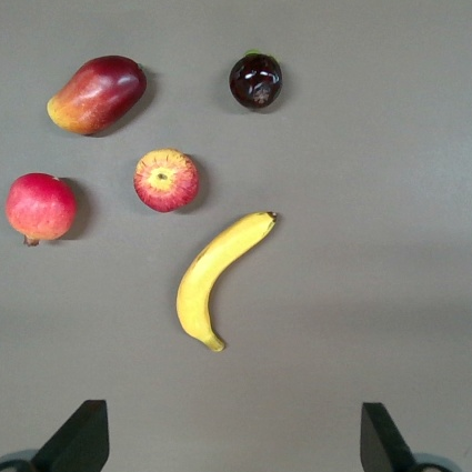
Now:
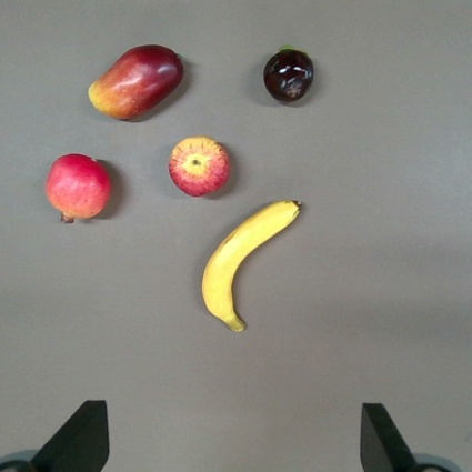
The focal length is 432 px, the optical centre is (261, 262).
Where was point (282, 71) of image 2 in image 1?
[248, 77]
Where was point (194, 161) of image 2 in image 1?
[160, 175]
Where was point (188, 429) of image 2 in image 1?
[171, 456]
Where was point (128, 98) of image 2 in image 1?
[88, 112]
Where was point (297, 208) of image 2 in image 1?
[272, 219]
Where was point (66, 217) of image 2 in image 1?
[29, 239]
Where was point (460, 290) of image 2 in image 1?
[449, 297]
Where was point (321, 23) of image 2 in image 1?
[288, 25]
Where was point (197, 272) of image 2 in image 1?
[171, 291]
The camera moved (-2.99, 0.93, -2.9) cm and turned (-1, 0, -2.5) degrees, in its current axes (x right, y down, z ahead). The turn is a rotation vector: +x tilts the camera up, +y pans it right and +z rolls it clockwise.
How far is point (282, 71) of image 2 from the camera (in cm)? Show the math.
In image 1: (248, 77)
Lens distortion: small
Without the rotation = (248, 77) rotated by (1, 0, 2.5) degrees = (256, 68)
Parallax in x = 256 - 282 = -26 px
Pixels from centre = 256 - 261 = -5 px
Depth = (focal length × move right - pixels from centre × move ahead) / parallax = (432 × (-2.99) - (-5) × (-2.9)) / (-26) = (-1291.68 - 14.5) / (-26) = -1306.18 / (-26) = 50.2 cm
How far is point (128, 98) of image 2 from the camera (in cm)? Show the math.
In image 1: (88, 112)
Lens distortion: small
Without the rotation = (88, 112) rotated by (1, 0, 2.5) degrees = (94, 96)
Parallax in x = 94 - 128 = -34 px
Pixels from centre = 94 - 261 = -167 px
Depth = (focal length × move right - pixels from centre × move ahead) / parallax = (432 × (-2.99) - (-167) × (-2.9)) / (-34) = (-1291.68 - 484.3) / (-34) = -1775.98 / (-34) = 52.2 cm
